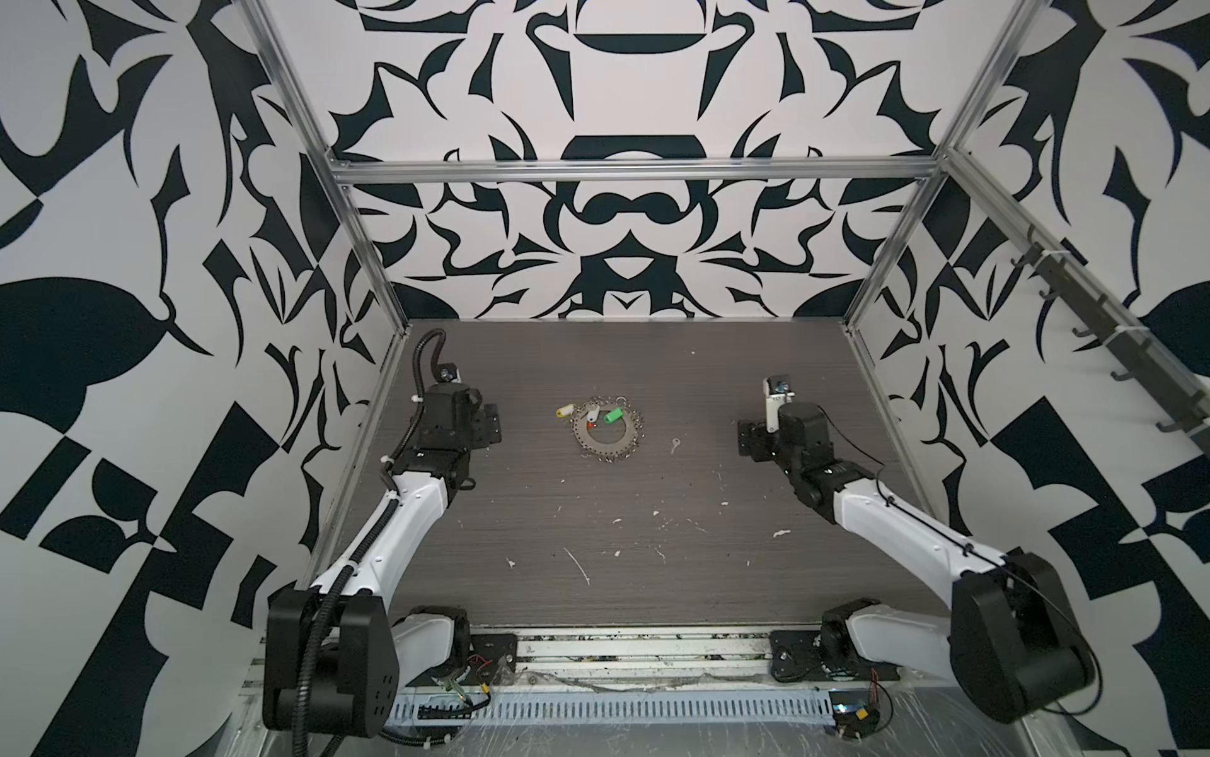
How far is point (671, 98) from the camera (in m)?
0.858
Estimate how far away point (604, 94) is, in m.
0.856
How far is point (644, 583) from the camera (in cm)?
83.8
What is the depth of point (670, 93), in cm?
85.5
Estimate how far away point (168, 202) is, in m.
0.614
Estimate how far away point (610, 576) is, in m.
0.839
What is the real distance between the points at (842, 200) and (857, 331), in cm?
39.9
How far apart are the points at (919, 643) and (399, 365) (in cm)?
112.9
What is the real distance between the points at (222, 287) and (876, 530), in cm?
94.2
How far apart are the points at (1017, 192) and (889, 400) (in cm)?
50.4
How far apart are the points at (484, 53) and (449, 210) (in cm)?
32.2
